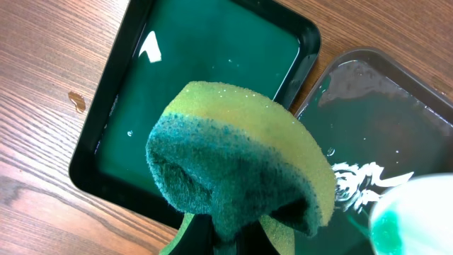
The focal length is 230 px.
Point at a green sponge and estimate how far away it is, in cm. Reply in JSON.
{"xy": [239, 166], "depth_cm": 7.2}
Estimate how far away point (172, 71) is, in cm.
26.7
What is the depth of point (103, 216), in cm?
31.1
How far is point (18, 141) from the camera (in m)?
0.283
